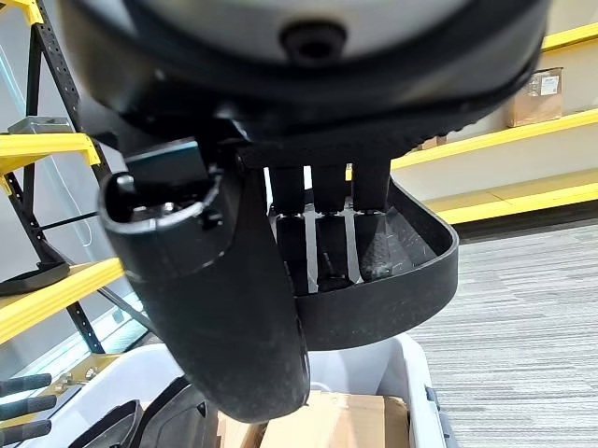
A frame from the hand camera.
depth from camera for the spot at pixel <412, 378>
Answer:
Depth: 31.0 cm.
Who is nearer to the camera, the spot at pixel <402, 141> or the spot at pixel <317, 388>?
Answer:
The spot at pixel <402, 141> is closest.
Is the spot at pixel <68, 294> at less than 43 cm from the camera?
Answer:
No.
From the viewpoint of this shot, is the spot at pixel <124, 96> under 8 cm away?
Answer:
Yes.
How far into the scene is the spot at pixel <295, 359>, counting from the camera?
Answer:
Estimated at 7.9 cm.
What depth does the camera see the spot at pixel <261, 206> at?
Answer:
6.6 cm.
